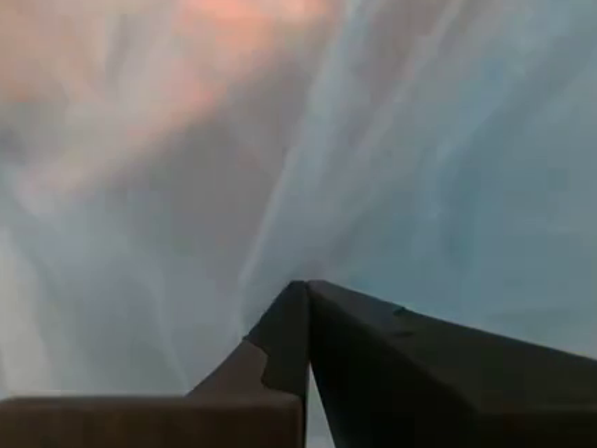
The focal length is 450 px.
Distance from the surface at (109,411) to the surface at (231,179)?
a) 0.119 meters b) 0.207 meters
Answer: a
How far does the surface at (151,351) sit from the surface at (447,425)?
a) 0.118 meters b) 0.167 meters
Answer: a
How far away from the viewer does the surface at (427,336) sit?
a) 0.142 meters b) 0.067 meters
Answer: b
